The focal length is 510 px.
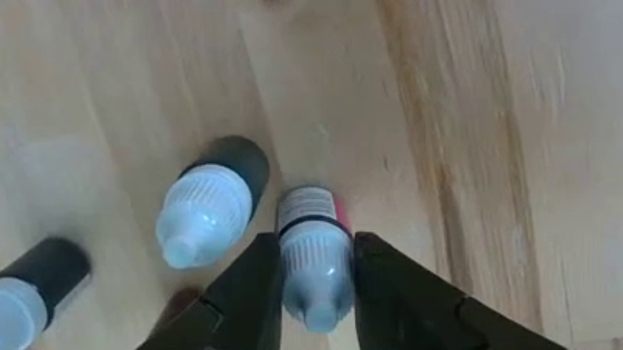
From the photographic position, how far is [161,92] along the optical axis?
0.420 ft

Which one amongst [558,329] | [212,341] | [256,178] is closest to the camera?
[212,341]

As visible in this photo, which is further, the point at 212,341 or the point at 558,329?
the point at 558,329

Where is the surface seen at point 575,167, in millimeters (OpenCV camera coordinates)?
(64, -2, 127)

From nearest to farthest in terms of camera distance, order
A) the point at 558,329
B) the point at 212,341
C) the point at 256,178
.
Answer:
1. the point at 212,341
2. the point at 256,178
3. the point at 558,329

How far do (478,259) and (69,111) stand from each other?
0.115 m

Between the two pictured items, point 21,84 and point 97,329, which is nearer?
point 21,84

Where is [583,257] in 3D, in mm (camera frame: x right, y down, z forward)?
(69, 21, 134)

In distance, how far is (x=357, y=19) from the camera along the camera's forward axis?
120 millimetres

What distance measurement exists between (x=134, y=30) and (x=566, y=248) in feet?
0.402

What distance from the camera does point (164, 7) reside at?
0.399 feet

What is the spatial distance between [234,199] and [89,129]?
57 millimetres

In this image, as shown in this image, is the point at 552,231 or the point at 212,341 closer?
the point at 212,341

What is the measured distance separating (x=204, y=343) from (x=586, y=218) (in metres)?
0.107

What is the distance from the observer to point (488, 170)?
0.423 feet

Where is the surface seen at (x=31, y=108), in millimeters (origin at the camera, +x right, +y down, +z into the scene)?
(-75, -18, 131)

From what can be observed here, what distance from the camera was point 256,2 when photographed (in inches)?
4.73

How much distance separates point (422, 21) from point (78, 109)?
90 millimetres

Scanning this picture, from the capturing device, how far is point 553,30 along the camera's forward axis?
119 millimetres

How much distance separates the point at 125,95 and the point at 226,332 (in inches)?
3.34

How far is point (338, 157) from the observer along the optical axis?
13.1cm

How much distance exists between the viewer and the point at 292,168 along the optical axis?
0.132m

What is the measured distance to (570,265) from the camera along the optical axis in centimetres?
13.5
